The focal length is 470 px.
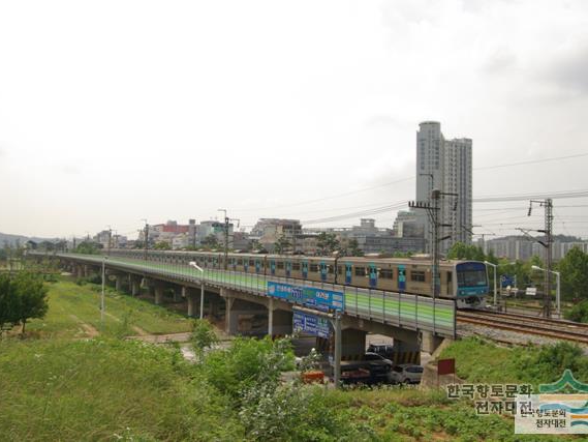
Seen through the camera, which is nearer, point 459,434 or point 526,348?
point 459,434

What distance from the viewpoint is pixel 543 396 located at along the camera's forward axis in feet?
36.6

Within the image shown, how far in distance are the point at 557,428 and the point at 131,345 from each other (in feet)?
39.4

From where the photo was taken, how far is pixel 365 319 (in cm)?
2295

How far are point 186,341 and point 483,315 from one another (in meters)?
21.3

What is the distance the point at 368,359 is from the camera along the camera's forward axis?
2790 centimetres

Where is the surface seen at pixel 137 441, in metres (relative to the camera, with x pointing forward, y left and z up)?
(6.07, 2.03, -2.87)

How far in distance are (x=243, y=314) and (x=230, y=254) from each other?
12.4m

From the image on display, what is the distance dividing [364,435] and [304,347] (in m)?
29.4

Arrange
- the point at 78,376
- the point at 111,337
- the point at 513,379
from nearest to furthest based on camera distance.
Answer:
1. the point at 78,376
2. the point at 513,379
3. the point at 111,337

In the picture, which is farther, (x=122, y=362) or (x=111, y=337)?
(x=111, y=337)

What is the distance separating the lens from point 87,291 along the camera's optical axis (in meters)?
73.6

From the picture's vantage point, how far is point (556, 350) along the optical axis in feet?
46.7

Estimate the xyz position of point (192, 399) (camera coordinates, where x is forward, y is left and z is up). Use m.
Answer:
(8.64, 1.87, -3.30)

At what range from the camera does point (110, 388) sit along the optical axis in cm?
855

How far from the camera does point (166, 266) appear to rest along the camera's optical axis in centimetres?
5223

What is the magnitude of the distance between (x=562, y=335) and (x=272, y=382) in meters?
13.4

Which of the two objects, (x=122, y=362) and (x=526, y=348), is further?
(x=526, y=348)

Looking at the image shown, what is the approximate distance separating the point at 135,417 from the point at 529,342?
13876mm

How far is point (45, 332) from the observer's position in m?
35.6

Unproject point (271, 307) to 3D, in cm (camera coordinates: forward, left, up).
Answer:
(3439, 167, -641)

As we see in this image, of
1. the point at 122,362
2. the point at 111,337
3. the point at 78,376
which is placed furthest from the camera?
the point at 111,337

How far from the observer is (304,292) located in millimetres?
26720
